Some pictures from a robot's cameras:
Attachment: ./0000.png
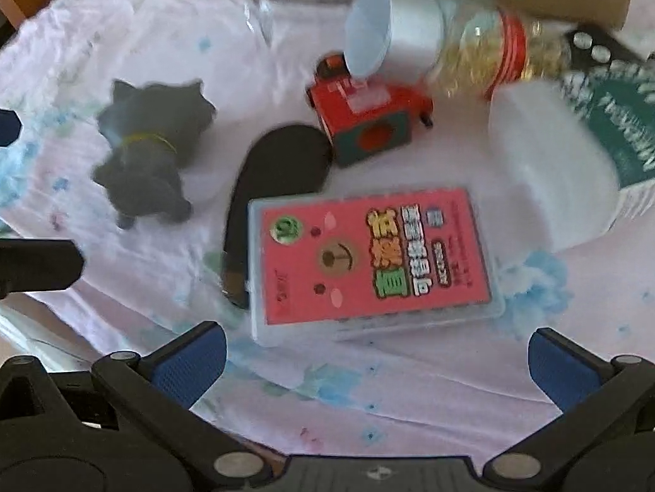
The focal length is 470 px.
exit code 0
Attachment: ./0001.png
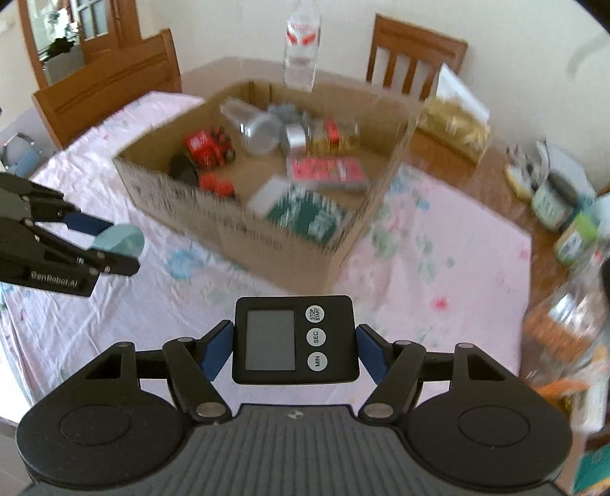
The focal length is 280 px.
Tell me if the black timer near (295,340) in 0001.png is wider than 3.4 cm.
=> Yes.
